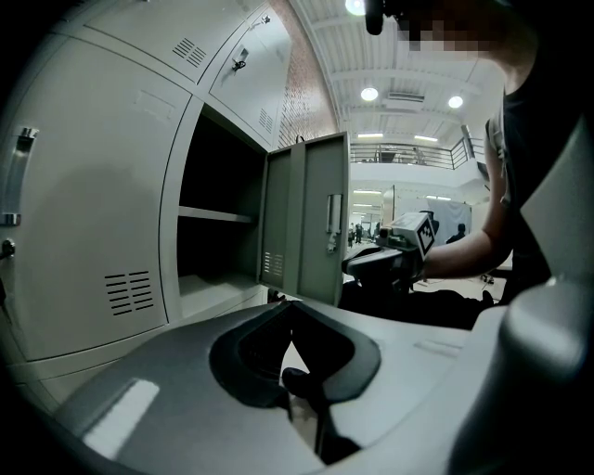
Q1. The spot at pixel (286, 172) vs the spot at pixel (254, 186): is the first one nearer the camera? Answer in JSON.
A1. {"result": true}

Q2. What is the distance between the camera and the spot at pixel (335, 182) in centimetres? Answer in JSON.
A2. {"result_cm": 34}

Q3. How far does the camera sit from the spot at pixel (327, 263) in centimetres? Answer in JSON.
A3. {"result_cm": 36}

